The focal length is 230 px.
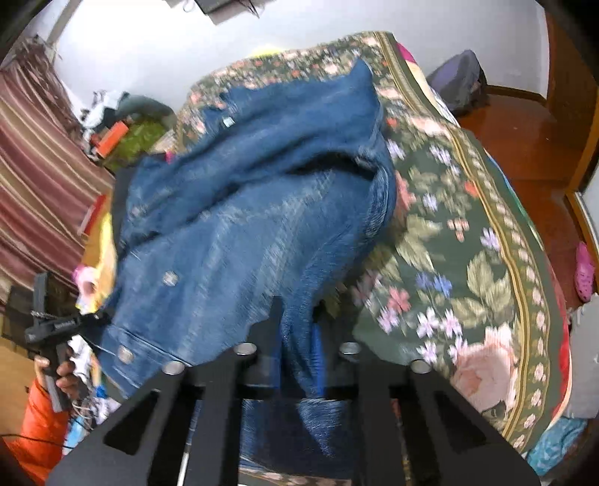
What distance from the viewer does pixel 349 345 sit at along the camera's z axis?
0.080 metres

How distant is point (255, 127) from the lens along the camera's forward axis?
288 millimetres

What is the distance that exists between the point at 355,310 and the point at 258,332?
0.075 m

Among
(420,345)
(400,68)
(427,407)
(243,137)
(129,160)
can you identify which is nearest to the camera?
(427,407)

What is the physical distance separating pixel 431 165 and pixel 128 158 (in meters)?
1.803

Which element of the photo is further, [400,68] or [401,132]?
[400,68]

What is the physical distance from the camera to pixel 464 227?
14.1 cm

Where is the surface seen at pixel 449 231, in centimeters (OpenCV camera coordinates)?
(11.8, -1.2, 14.4)

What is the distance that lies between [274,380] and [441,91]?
1.426 meters

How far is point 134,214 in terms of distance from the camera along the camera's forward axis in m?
0.339

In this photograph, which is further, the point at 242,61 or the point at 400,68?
the point at 242,61

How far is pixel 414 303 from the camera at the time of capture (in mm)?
126

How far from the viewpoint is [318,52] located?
491 millimetres

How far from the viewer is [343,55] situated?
0.470 metres

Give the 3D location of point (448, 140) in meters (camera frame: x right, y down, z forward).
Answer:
(0.181, -0.125, 0.200)

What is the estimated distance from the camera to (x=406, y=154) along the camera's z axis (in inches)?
7.74

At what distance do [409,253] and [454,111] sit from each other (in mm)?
1313
